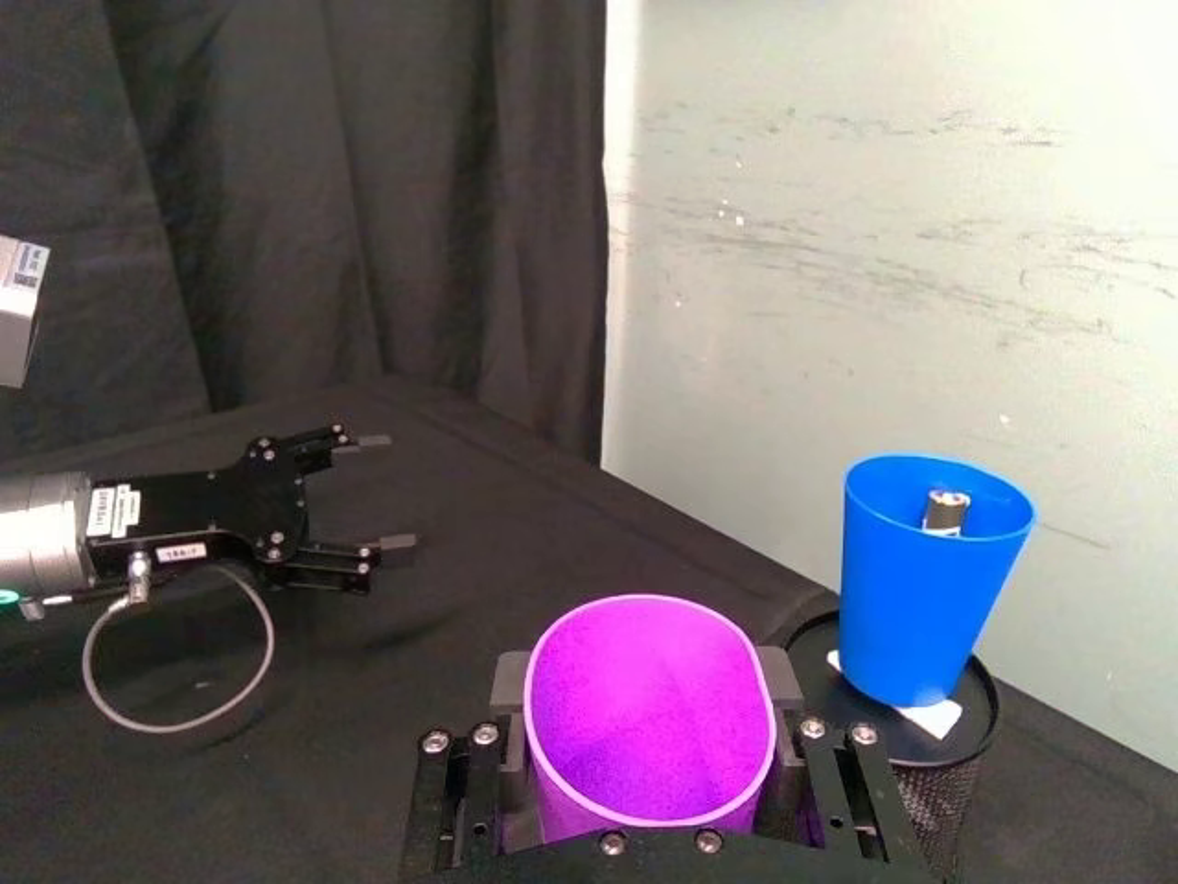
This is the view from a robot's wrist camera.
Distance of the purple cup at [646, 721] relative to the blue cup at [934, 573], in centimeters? About 12.5 centimeters, straight-line.
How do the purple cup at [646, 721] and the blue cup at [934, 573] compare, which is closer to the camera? That's the purple cup.
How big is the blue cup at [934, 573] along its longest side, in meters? Roughly 0.093 meters at its longest.
